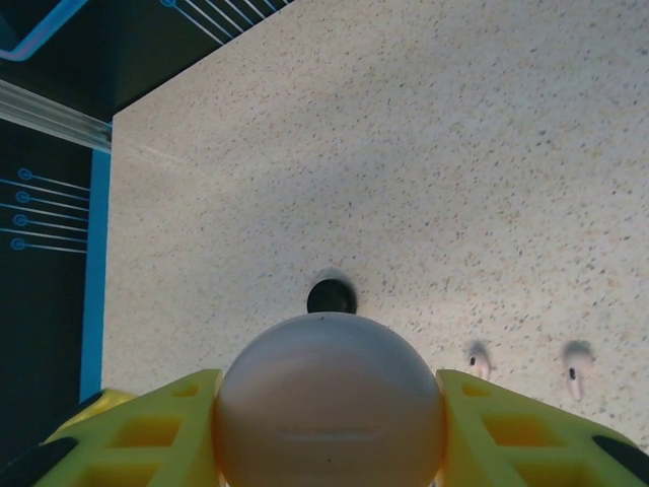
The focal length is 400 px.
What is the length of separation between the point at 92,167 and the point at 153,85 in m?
0.204

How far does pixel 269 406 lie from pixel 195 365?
1.414ft

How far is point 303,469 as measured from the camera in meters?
0.073

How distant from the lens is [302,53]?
1.467 ft

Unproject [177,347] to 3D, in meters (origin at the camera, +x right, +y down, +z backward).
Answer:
(-0.183, 0.123, -0.488)

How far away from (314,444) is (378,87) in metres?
0.370

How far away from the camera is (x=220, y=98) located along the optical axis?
20.29 inches

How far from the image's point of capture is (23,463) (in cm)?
5.7

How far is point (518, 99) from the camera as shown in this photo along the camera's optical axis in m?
0.312

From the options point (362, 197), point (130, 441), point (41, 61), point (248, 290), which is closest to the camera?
point (130, 441)

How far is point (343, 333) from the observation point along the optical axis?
0.253 ft

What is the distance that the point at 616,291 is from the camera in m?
0.260

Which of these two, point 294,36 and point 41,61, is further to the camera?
point 41,61

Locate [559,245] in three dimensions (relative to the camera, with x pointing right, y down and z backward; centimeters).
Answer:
(16.7, -0.2, -28.3)

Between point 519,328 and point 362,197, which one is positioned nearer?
point 519,328

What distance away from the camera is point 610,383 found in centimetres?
25.4

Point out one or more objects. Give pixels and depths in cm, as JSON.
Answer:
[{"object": "round pale pink charging case", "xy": [330, 407], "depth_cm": 7.3}, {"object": "small black round case", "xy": [330, 296], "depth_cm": 36.0}]

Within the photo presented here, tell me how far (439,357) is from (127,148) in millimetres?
565
